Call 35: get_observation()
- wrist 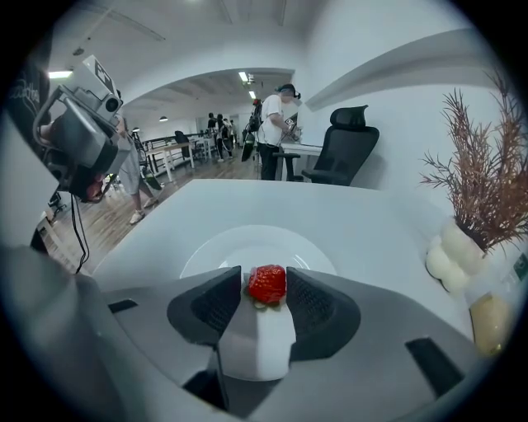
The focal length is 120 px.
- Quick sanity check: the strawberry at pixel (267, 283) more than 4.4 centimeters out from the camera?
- yes
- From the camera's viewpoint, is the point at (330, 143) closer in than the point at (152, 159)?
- yes
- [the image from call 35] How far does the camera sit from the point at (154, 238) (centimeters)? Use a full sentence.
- The point at (154, 238) has a depth from the camera of 15.4 centimeters.
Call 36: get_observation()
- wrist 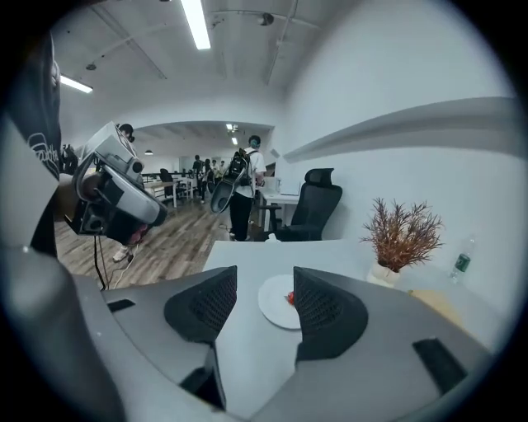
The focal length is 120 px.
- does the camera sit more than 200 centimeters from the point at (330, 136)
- no
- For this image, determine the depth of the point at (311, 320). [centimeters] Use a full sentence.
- Seen from the camera, the point at (311, 320) lies at a depth of 6.2 centimeters.
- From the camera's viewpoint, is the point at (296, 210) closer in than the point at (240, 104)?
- yes
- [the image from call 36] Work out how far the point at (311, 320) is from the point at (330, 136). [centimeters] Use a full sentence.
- Measured point to point, the point at (311, 320) and the point at (330, 136) are 136.7 centimeters apart.
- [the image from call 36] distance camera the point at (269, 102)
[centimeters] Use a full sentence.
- Seen from the camera, the point at (269, 102) lies at a depth of 218.5 centimeters.
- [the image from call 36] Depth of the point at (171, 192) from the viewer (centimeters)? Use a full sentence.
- Relative to the camera, the point at (171, 192) sits at a depth of 345.8 centimeters.
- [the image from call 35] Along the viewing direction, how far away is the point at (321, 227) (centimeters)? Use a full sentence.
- The depth of the point at (321, 227) is 19.2 centimeters.
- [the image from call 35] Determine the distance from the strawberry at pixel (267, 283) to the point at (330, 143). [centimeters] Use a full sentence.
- Between the strawberry at pixel (267, 283) and the point at (330, 143), the distance is 113.5 centimeters.
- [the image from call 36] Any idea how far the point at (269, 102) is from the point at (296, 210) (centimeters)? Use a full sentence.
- A straight line from the point at (269, 102) to the point at (296, 210) would be 245.5 centimeters long.
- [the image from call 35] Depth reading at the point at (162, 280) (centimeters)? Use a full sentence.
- The point at (162, 280) sits 10.5 centimeters from the camera.
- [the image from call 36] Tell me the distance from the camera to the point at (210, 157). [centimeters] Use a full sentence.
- The point at (210, 157) appears at a camera distance of 397.6 centimeters.
